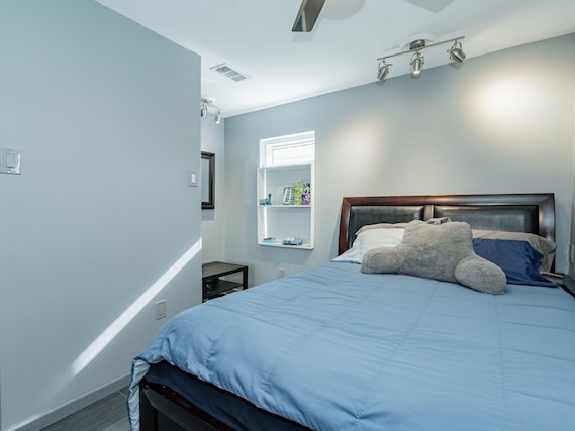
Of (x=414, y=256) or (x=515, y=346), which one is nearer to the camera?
(x=515, y=346)

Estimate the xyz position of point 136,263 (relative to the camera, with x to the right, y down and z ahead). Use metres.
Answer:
(-1.06, 0.34, 2.10)

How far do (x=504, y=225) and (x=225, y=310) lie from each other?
86.2 inches

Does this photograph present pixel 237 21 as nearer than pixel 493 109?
Yes

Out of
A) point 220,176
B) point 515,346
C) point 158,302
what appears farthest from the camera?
point 220,176

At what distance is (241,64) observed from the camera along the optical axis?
2599 mm

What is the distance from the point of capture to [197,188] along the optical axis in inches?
100

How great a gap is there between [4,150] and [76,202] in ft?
1.34

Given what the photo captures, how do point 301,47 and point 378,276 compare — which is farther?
point 301,47

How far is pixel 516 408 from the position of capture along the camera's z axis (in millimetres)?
654

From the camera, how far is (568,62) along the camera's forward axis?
218 cm

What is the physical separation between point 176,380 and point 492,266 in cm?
163

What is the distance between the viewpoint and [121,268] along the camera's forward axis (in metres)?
2.01

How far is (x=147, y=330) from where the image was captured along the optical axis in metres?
2.18

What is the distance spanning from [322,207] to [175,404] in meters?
2.42

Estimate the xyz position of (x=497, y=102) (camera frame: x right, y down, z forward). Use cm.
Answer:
(165, -89, 240)

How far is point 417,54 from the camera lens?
2322mm

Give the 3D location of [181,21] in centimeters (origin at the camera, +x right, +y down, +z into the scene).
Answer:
(-72, -131, 202)

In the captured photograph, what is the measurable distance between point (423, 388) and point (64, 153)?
2.03m

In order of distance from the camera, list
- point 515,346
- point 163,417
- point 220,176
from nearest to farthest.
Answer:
point 515,346 → point 163,417 → point 220,176

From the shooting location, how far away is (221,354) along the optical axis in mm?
1014

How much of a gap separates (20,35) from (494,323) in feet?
8.40

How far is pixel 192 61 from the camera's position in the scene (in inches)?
95.4
